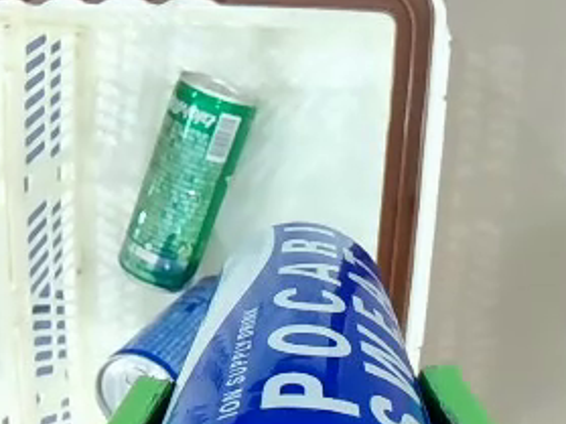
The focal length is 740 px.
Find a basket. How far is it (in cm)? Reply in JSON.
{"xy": [13, 84], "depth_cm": 40.7}
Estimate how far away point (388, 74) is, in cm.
43.8
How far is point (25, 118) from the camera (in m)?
0.425
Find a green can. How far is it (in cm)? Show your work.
Location: (207, 116)
Edge pixels: (149, 168), (224, 195)
Span in the image = √((224 − 149)² + (195 − 168)²) = 80 px
Real span ≈ 4.8 cm
Depth = focal length × real span / span in the image = 740 × 4.8 / 80 = 44.4 cm
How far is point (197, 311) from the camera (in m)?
0.428
